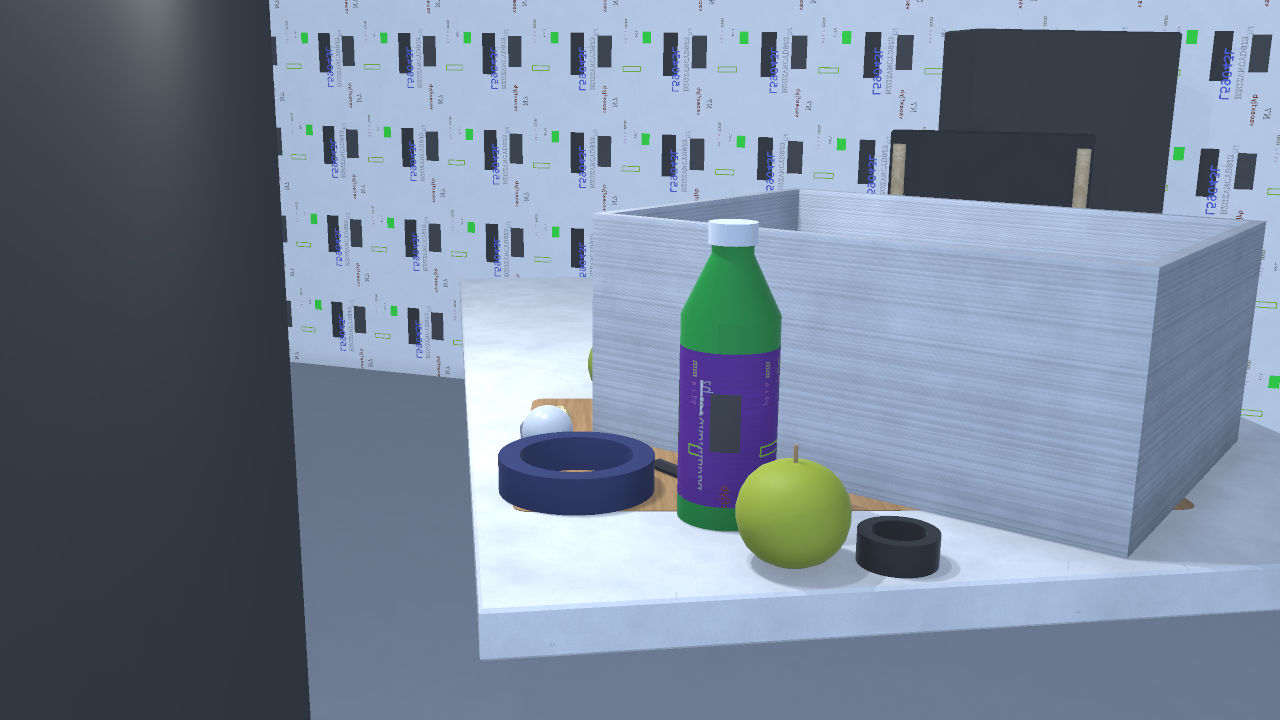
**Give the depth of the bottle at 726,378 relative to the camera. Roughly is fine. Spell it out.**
seventy centimetres

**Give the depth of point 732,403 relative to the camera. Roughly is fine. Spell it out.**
seventy centimetres

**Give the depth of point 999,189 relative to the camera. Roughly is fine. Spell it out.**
two hundred fifty-five centimetres

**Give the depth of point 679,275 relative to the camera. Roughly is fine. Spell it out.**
eighty-four centimetres

